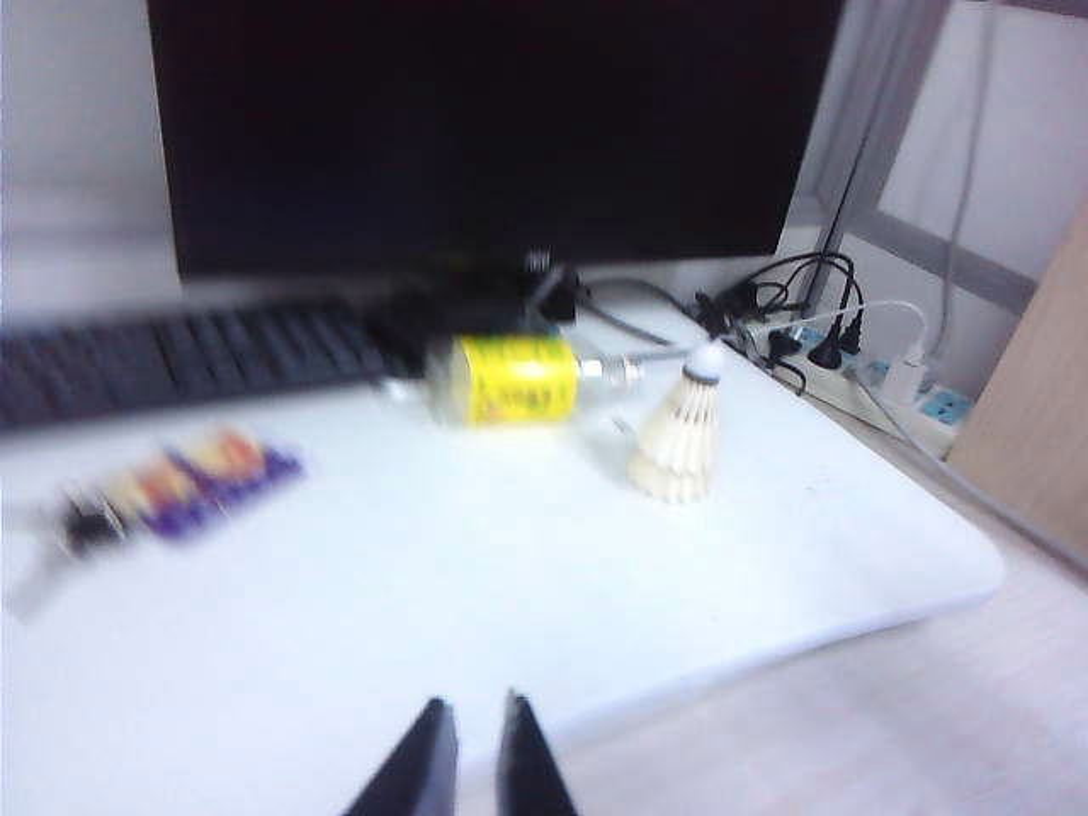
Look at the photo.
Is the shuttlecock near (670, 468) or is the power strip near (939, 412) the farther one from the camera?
Between the shuttlecock near (670, 468) and the power strip near (939, 412), the object deeper in the scene is the power strip.
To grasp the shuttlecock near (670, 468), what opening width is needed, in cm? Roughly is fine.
From the image, the width of the shuttlecock near (670, 468) is estimated at 5 cm.
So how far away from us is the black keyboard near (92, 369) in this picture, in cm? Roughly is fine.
Seen from the camera, the black keyboard near (92, 369) lies at a depth of 52 cm.
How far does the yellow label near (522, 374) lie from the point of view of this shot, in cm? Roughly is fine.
The yellow label near (522, 374) lies at roughly 57 cm from the camera.
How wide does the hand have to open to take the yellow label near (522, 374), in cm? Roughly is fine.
The physical width of the yellow label near (522, 374) comes out to 8 cm.
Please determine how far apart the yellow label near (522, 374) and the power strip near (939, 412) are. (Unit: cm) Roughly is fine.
The 3D distance between the yellow label near (522, 374) and the power strip near (939, 412) comes to 47 cm.
